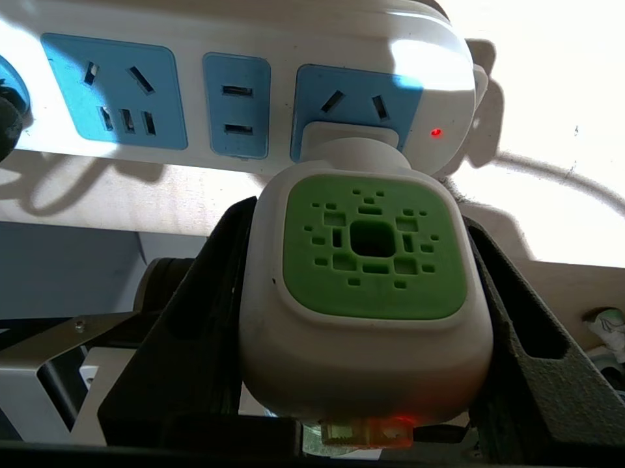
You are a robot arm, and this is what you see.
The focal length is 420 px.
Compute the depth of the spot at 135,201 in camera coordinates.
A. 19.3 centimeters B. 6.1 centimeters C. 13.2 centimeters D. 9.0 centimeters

A.

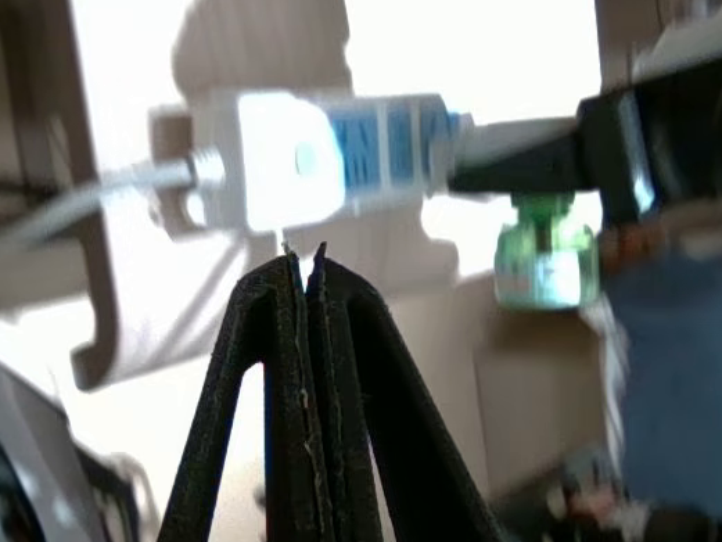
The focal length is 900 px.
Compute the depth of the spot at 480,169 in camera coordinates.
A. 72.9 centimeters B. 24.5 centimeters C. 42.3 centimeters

C.

